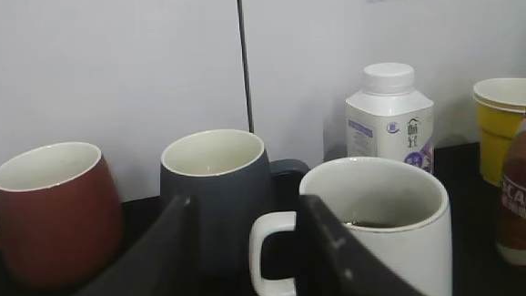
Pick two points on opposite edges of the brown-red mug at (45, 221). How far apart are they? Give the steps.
Real span ≈ 11.2 cm
Edges: (22, 153), (67, 286)
Span in the image = sqrt((67 - 22)^2 + (286 - 153)^2) = 140 px
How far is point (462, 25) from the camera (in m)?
0.46
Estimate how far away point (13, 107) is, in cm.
39.9
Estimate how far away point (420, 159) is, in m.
0.37
